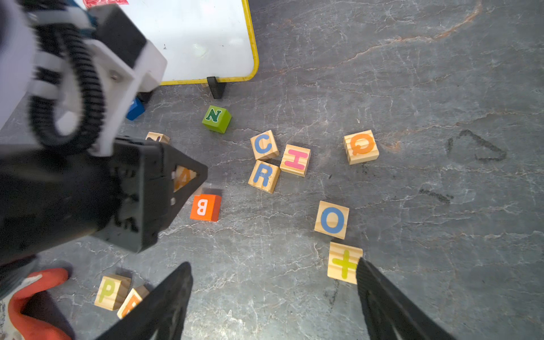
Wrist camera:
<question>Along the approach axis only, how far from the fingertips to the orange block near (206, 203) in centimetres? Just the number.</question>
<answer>12</answer>
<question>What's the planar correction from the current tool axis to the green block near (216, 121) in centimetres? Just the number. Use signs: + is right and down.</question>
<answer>(-8, -2)</answer>
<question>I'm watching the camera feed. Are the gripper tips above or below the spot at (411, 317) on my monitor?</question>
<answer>above</answer>
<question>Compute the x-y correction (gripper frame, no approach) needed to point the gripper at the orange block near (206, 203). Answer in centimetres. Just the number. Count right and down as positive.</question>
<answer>(-8, +5)</answer>
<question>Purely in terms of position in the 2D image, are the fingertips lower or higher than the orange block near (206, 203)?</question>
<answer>lower</answer>
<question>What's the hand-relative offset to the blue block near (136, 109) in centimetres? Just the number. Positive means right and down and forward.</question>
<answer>(-23, -2, +27)</answer>
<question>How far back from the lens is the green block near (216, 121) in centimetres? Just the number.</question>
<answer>26</answer>
